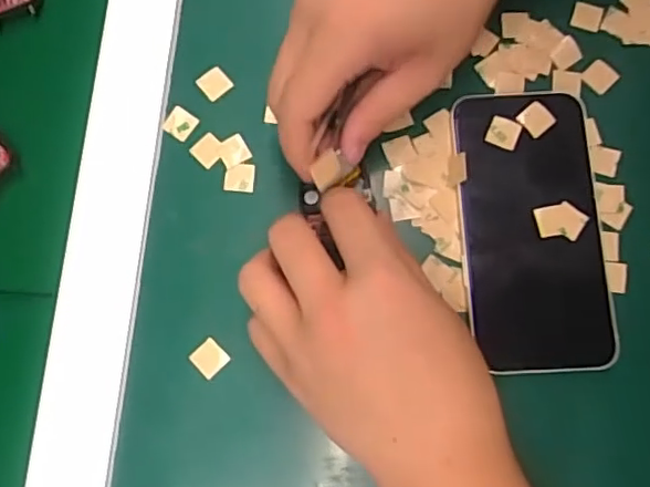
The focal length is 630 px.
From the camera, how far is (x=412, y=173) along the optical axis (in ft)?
1.115

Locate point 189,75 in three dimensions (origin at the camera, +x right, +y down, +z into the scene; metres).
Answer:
(-0.075, -0.093, 0.350)

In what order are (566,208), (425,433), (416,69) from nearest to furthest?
(425,433) → (416,69) → (566,208)

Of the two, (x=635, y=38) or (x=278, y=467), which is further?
(x=278, y=467)

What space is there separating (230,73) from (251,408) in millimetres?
278

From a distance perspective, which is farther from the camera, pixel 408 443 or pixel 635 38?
pixel 635 38

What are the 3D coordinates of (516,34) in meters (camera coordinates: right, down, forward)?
(0.108, -0.117, 0.355)

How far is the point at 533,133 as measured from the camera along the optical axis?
33.5 cm

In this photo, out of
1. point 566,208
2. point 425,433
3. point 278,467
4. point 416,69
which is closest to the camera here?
point 425,433

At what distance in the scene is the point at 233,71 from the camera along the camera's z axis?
1.158 ft

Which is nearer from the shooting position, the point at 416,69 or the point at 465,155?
the point at 416,69

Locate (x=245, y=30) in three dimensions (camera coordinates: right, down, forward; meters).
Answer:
(-0.045, -0.120, 0.358)

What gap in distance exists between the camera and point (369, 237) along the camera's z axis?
10.45 inches

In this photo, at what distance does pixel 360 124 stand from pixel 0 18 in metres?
0.222

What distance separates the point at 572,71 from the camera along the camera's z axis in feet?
1.148

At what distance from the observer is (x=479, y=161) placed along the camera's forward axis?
1.081 feet

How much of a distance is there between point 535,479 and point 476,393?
8.3 cm

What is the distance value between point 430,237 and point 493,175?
0.046 meters

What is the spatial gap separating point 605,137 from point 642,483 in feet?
0.586

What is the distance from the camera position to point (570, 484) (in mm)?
312

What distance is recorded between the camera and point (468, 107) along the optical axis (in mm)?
339

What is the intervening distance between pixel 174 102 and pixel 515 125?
0.606ft

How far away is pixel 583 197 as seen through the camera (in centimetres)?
32.8
